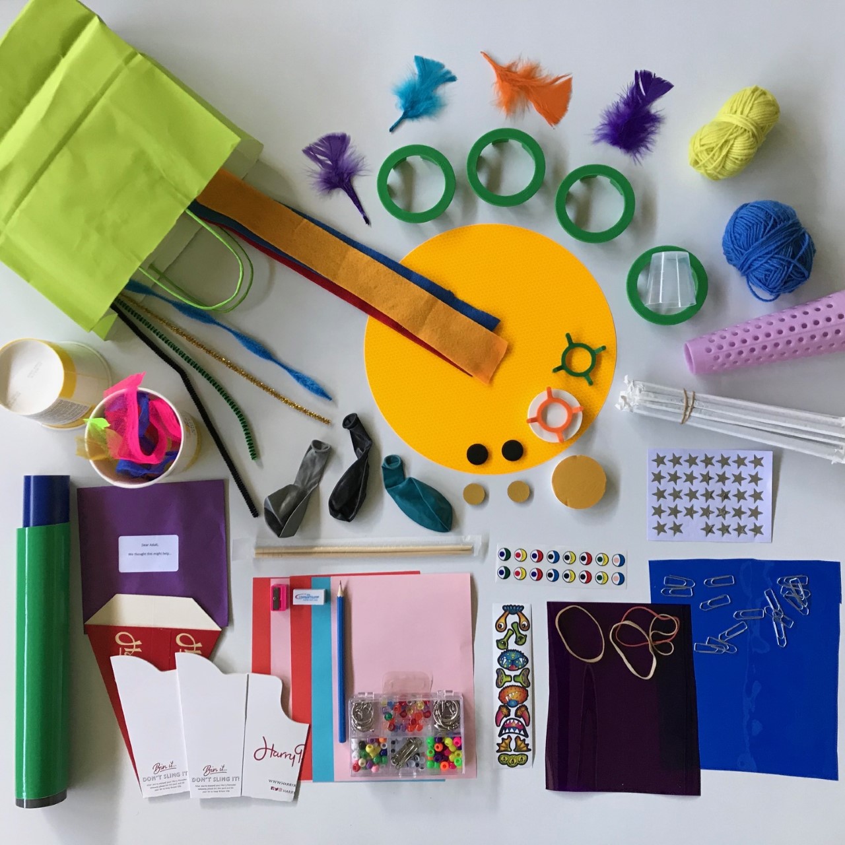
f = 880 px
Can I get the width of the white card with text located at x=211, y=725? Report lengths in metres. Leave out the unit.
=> 0.063
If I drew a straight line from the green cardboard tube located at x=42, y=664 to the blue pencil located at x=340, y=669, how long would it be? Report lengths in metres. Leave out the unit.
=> 0.299
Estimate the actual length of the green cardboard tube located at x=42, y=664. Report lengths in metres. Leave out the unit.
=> 0.281
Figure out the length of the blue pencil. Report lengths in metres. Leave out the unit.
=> 0.159
